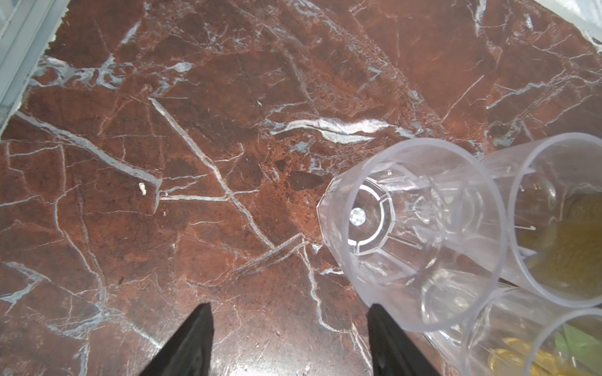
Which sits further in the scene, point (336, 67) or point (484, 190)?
point (336, 67)

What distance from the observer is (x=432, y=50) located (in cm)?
21.9

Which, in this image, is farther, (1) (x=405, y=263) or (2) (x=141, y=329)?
(1) (x=405, y=263)

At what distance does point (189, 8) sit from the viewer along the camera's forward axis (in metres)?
0.184

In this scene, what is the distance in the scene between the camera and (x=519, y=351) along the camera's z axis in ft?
0.429

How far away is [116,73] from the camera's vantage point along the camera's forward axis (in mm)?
176

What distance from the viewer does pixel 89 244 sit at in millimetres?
173

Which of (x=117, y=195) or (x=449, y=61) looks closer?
(x=117, y=195)

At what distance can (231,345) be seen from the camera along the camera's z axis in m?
0.189

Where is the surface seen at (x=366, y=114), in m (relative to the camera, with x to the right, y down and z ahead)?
(0.055, -0.059, 0.208)

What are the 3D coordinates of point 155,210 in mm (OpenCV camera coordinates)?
(-108, 15, 180)

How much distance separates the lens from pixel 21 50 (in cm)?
16.8

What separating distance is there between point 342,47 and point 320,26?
24 millimetres

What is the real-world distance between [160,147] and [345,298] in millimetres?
183

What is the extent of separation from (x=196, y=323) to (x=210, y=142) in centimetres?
13.5

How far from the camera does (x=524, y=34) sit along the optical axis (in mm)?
234

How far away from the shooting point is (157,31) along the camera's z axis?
18.1cm

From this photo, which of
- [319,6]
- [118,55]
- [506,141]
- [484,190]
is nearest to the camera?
[484,190]

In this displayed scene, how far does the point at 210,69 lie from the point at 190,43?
2.4 centimetres

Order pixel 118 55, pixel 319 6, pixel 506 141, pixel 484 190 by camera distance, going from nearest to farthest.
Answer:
pixel 484 190 < pixel 118 55 < pixel 319 6 < pixel 506 141

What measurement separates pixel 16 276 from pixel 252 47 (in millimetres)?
228

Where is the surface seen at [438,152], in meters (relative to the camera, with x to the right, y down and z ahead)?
(0.067, -0.017, 0.123)

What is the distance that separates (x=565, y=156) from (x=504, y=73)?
0.126 m
